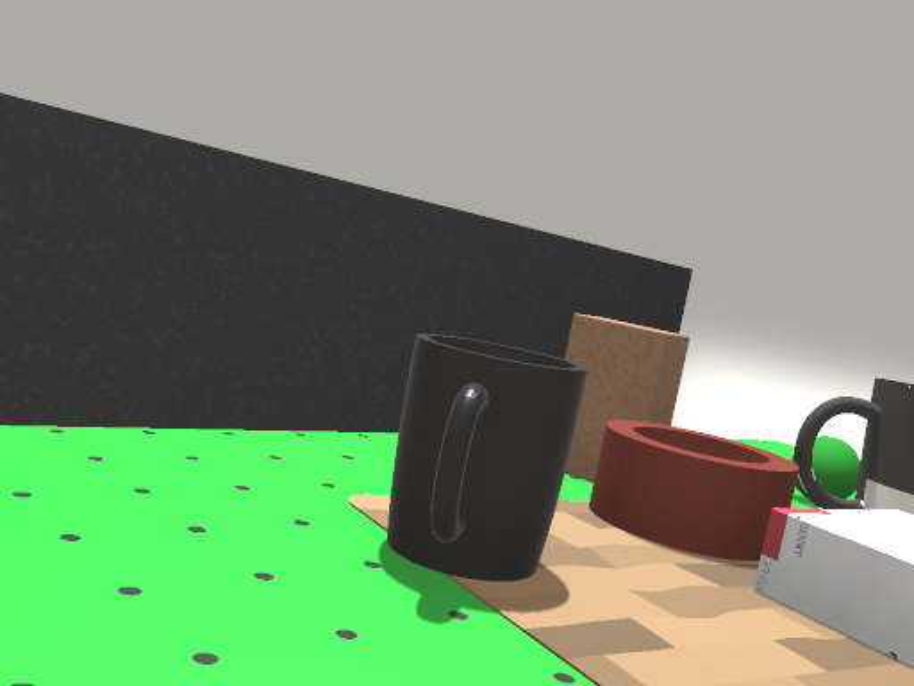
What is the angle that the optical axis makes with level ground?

5°

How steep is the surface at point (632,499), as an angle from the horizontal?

90°

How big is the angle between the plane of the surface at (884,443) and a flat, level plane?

87°

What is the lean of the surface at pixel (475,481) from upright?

2°

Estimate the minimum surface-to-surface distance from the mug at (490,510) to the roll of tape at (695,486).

0.09 m

